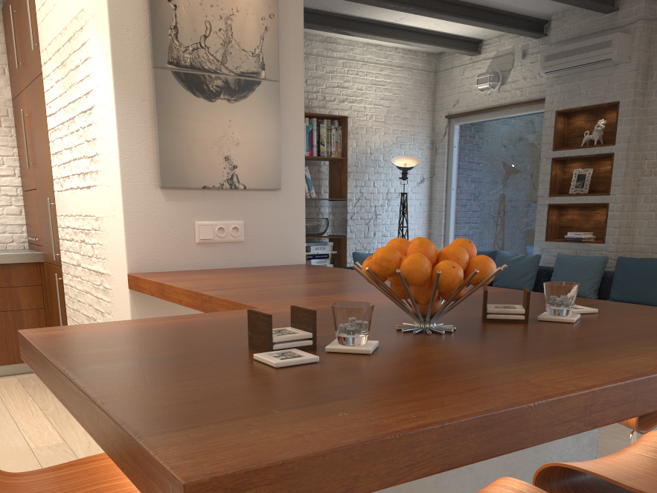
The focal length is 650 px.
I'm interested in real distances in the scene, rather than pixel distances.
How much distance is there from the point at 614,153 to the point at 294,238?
3925 mm

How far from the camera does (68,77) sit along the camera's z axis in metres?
3.73

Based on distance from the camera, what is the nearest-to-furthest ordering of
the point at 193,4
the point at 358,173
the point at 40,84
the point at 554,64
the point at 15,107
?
the point at 193,4 → the point at 40,84 → the point at 15,107 → the point at 554,64 → the point at 358,173

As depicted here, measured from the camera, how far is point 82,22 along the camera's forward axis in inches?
134

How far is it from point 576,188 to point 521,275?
3.22ft

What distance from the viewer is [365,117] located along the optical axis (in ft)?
26.1

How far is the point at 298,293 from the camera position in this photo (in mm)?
2336

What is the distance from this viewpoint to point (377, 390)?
1.03 metres

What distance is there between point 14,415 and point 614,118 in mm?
5731

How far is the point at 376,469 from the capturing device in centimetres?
80

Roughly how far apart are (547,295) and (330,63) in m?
6.31

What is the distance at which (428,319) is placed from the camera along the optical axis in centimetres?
155

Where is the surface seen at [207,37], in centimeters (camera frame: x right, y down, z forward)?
(-57, -96, 329)

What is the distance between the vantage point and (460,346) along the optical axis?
1.38m

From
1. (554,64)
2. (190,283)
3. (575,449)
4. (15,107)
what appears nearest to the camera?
(575,449)

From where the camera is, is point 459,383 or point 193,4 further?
point 193,4

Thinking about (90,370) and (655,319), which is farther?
(655,319)

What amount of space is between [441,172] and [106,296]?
5693 millimetres

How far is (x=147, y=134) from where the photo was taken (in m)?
3.16

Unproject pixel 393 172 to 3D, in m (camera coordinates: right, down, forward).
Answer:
(0.78, -0.87, 8.21)

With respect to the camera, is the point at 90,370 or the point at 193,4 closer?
the point at 90,370

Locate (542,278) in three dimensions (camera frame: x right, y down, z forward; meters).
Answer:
(2.12, 0.32, 6.55)

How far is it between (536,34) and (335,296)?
18.7ft
